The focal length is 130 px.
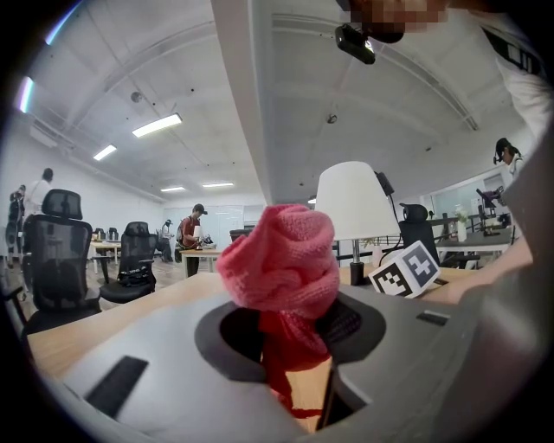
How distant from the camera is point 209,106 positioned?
197.2 cm

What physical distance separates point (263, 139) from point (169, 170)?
4.78 metres

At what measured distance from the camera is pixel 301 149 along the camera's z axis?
11.456ft

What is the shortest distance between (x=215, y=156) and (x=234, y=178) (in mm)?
1478

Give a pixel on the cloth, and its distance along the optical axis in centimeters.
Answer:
(281,260), 6.7 centimeters

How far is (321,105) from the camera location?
214.0cm

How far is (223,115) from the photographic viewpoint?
7.490ft

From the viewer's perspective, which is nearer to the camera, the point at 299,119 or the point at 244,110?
the point at 244,110

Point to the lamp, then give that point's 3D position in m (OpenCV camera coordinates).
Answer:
(351,202), at (0.130, -0.028, 0.241)

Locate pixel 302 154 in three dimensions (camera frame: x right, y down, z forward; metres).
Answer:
(0.504, -1.915, 3.725)

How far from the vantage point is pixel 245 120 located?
116.2cm

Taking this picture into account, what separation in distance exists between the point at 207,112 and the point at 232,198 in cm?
342.4

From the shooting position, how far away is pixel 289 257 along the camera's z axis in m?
0.07

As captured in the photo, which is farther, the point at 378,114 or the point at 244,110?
the point at 378,114

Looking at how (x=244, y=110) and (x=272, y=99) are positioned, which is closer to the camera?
(x=244, y=110)

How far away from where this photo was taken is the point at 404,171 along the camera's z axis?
3.86 m

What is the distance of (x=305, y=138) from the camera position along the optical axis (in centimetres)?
310.3

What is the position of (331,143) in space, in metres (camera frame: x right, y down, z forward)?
(1.270, -2.054, 3.220)

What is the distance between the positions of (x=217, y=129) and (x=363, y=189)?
369.6 centimetres
